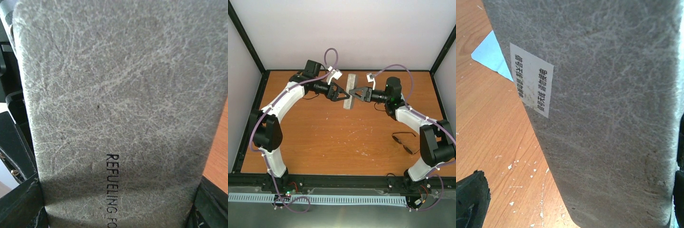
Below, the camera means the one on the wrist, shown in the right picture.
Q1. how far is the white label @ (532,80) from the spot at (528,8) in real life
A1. roughly 3.2 centimetres

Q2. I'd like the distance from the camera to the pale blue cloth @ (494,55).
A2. roughly 40.9 centimetres

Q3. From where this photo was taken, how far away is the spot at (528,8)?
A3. roughly 7.0 centimetres

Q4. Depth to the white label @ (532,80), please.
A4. roughly 9.2 centimetres

